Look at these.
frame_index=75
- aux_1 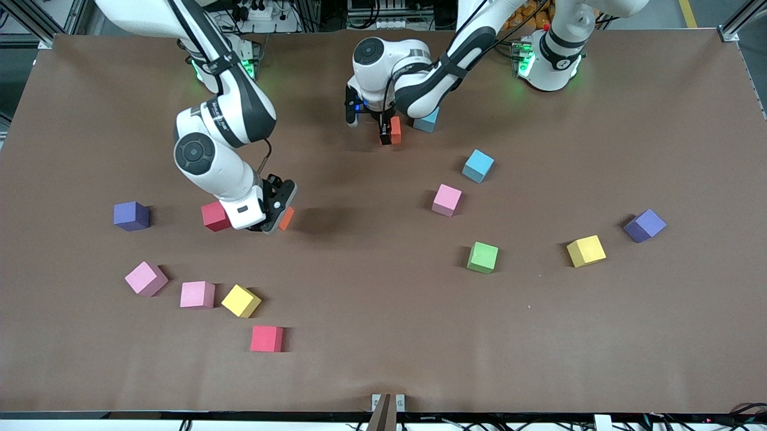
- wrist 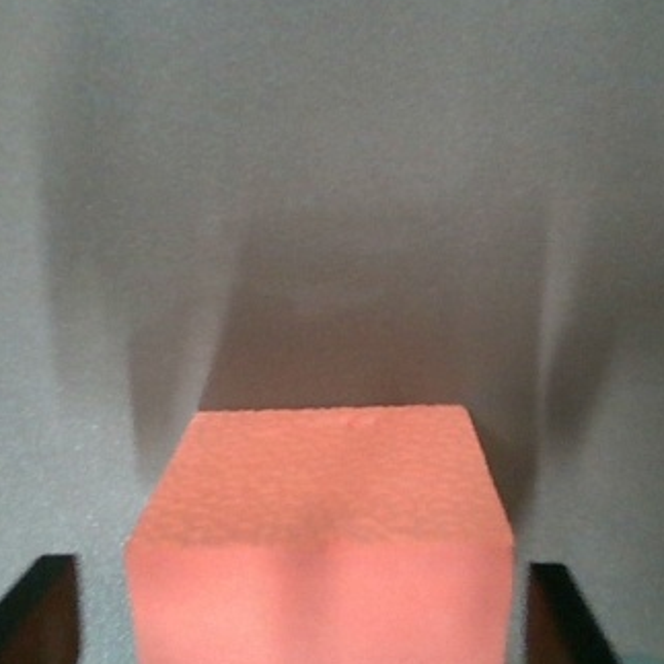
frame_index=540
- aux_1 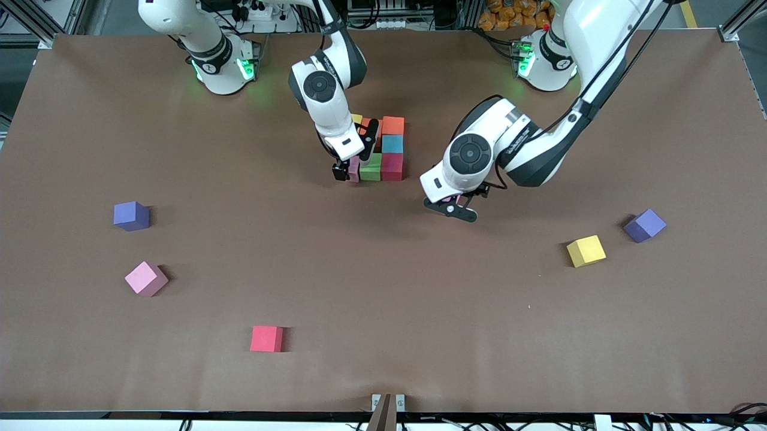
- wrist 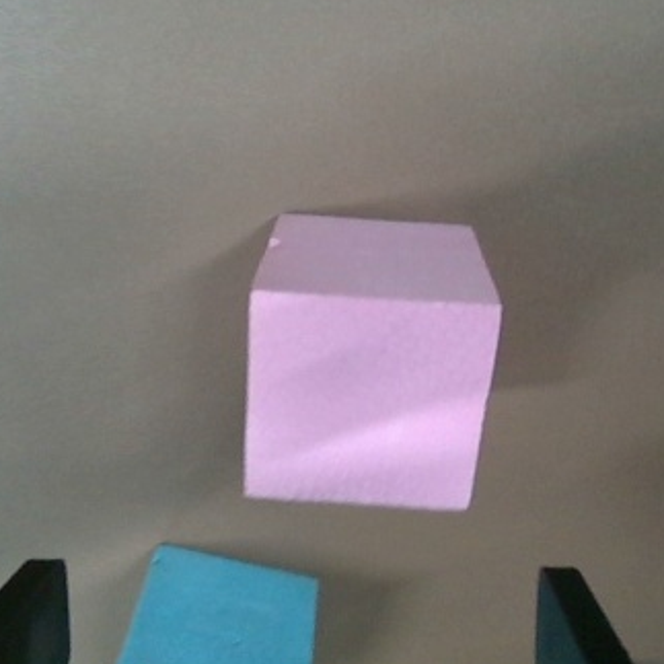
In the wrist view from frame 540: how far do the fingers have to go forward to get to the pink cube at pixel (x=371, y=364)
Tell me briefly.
Approximately 3.5 cm.
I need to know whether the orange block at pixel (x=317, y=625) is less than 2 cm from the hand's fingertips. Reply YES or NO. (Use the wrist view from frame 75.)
NO
